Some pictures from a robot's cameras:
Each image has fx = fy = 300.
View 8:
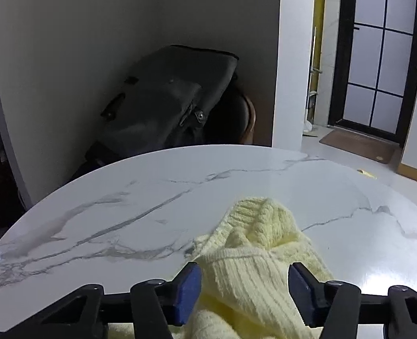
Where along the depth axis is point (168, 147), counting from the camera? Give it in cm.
76.6 cm
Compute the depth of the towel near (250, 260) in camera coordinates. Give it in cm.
20.2 cm
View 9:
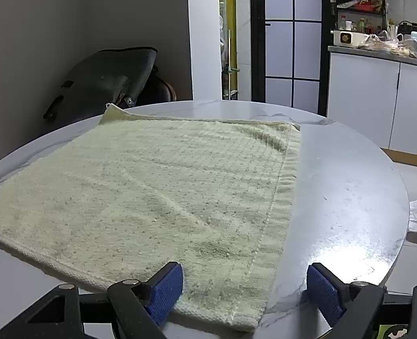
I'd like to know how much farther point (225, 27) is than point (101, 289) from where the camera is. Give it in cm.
222.5 cm
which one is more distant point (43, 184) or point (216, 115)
Point (216, 115)
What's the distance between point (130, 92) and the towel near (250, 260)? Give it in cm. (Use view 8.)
75.0 cm
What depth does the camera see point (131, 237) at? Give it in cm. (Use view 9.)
20.5 cm
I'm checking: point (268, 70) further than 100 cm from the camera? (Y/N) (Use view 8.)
N
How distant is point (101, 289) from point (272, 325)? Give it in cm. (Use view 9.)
10.3 cm
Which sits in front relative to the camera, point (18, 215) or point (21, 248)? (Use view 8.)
Point (21, 248)
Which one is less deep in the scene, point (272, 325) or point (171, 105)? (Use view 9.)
Point (272, 325)
